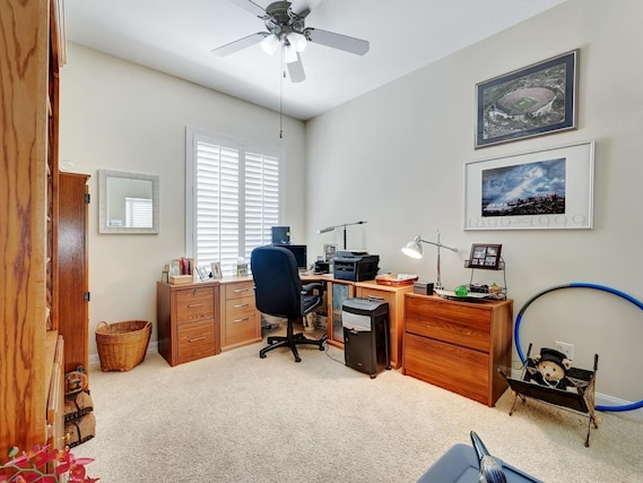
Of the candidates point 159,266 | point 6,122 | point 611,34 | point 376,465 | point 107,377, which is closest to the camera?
point 6,122

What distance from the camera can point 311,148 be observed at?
14.8 ft

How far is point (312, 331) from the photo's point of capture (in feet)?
12.9

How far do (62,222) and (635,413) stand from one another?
4.02m

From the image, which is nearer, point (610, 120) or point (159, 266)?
point (610, 120)

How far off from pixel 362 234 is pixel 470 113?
1.74 metres

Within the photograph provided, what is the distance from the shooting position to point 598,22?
2.03 m

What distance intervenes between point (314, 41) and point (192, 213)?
7.34 feet

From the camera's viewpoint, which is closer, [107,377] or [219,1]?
[219,1]

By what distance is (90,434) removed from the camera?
6.20 ft

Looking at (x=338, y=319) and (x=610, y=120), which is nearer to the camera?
(x=610, y=120)

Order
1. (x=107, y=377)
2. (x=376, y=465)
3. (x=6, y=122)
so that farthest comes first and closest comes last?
(x=107, y=377), (x=376, y=465), (x=6, y=122)

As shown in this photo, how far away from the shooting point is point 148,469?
1638mm

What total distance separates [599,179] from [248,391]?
3.02m

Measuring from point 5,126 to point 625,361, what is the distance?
3222 millimetres

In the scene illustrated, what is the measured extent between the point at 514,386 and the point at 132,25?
4.01m

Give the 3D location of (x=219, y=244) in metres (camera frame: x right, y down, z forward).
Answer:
(-1.24, 0.04, 3.76)

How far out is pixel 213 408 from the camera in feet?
7.20

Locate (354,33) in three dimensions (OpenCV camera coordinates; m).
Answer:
(0.29, -1.79, 2.60)

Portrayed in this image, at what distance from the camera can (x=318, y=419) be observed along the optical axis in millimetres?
2047

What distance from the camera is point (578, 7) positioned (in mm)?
2097

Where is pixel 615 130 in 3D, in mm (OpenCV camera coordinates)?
(1998, -751, 1974)

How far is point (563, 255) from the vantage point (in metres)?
2.20
